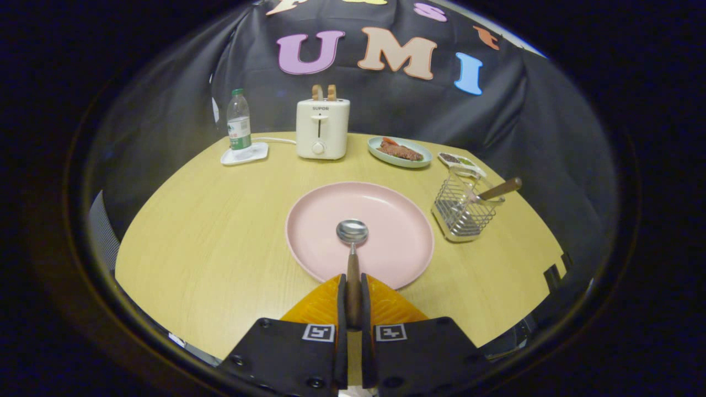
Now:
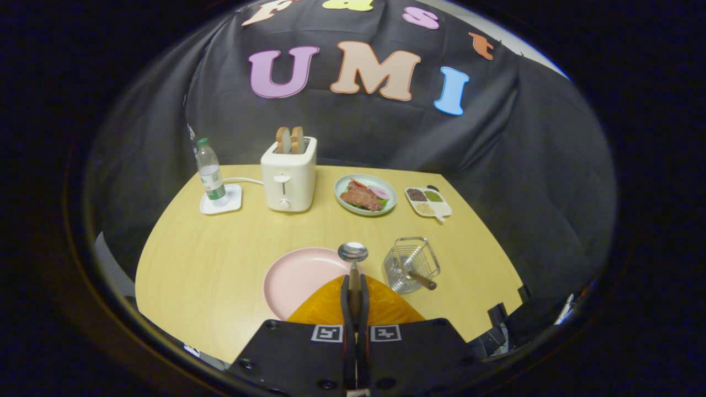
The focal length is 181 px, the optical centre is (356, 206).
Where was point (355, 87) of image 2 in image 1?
[381, 65]
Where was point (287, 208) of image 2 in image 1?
[320, 153]
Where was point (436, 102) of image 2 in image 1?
[456, 82]
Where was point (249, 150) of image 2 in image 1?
[274, 124]
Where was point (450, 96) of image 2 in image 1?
[468, 78]
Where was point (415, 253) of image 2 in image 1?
[466, 194]
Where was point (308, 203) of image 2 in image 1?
[342, 152]
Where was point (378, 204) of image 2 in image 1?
[416, 154]
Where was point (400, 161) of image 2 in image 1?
[427, 134]
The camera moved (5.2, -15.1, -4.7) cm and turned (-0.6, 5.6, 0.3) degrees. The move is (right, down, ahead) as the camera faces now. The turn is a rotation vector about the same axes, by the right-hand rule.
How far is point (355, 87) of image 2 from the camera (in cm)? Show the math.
Same point in image 1: (381, 65)
Lens distortion: too large to triangulate
Depth by eye ≈ 58.4 cm
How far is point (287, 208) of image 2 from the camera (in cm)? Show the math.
Same point in image 1: (320, 153)
Lens distortion: too large to triangulate
Depth by eye ≈ 44.9 cm
